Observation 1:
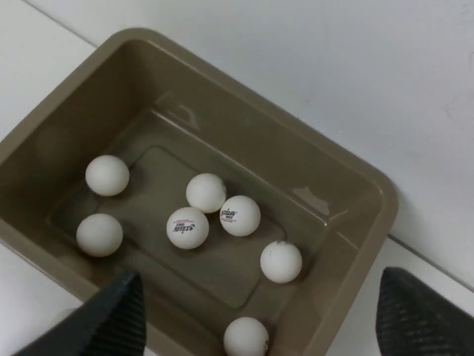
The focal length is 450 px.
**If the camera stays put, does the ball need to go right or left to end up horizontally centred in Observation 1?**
right

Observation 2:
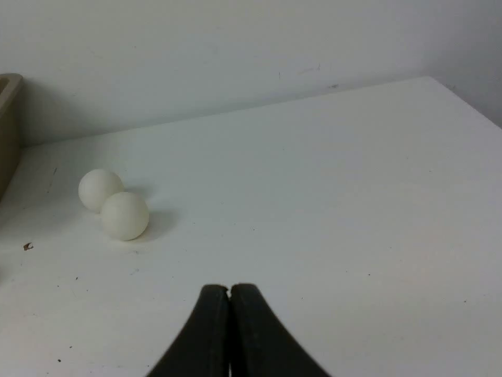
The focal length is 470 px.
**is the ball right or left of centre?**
left

